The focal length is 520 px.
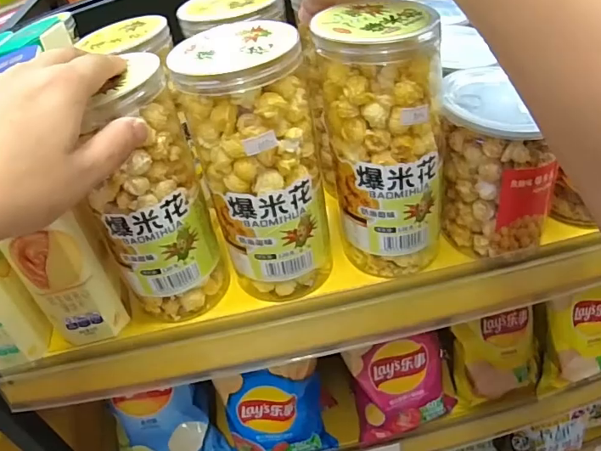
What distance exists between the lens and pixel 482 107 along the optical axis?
37.3 cm

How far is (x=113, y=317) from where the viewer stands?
40.0cm

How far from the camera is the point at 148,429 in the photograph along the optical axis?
56.0cm

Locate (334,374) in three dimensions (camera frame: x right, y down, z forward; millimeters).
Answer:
(46, 190, 654)

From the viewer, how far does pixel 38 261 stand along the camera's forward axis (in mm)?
343

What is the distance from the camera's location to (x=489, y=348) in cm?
58.3

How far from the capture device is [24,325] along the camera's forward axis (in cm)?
38.2

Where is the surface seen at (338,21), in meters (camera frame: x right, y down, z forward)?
(0.028, -0.133, 0.323)

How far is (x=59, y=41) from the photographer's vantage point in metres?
0.416

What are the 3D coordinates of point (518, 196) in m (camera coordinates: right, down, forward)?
(0.165, -0.025, 0.373)

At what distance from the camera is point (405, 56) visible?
321mm

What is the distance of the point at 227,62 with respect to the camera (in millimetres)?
299
